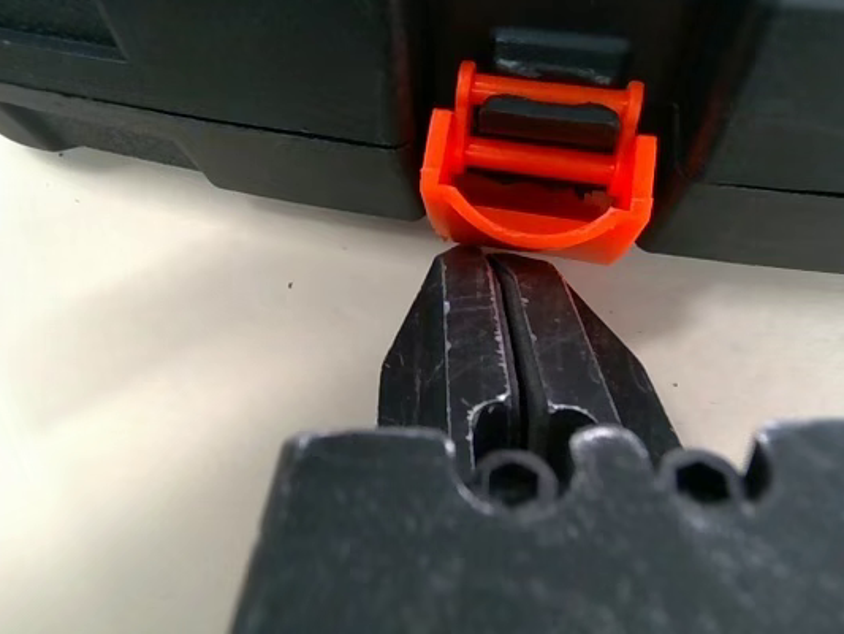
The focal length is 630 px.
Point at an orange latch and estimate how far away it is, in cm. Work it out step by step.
Position in the image: (509, 194)
Edges: (426, 149), (652, 176)
Span in pixels = √((652 - 426)² + (176 - 149)²) = 228 px
Actual span ≈ 2.7 cm
Depth = focal length × actual span / span in pixels = 630 × 2.7 / 228 = 7.5 cm
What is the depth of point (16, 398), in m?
0.104
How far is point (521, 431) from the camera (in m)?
0.063
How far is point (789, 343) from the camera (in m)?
0.100
